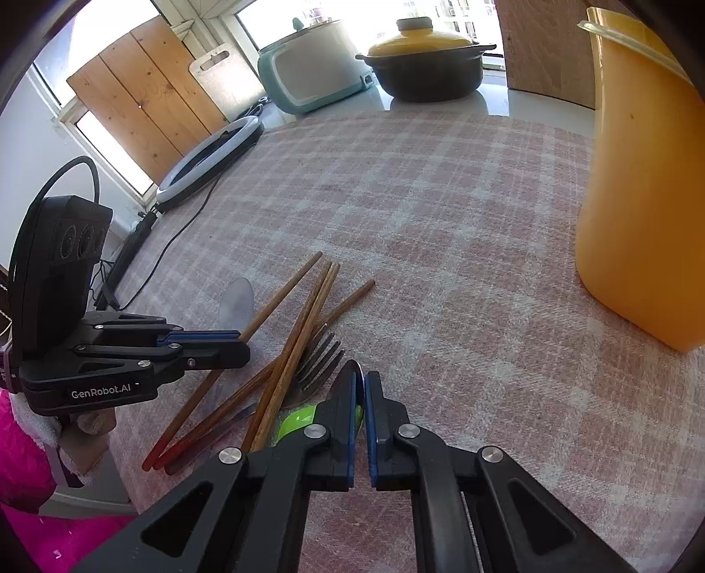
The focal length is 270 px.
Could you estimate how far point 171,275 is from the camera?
0.890 feet

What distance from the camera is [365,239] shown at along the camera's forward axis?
183mm

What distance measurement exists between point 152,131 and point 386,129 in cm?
53.6

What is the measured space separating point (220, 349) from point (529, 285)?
0.184m

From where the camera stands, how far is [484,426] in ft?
0.353

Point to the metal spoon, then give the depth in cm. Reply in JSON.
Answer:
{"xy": [353, 368], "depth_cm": 12.2}

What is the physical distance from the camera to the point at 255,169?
12.39 inches

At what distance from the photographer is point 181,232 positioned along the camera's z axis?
12.43 inches

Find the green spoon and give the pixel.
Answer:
(300,419)

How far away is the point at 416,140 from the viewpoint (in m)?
0.226

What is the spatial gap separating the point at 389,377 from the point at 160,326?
0.506ft

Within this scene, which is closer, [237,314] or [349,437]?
[349,437]

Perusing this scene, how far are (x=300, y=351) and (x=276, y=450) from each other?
83 millimetres

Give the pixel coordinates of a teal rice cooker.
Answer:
(309, 66)

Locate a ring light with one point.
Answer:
(212, 154)

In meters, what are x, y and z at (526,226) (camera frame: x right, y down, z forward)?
(0.112, -0.052, 0.145)

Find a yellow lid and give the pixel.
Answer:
(420, 43)

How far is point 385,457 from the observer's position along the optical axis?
0.235 ft

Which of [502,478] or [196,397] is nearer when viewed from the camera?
[502,478]

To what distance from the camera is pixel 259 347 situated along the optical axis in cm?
17.4

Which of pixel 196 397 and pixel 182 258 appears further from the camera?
pixel 182 258

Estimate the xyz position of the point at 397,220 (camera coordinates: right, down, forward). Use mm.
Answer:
(30, -60, 182)
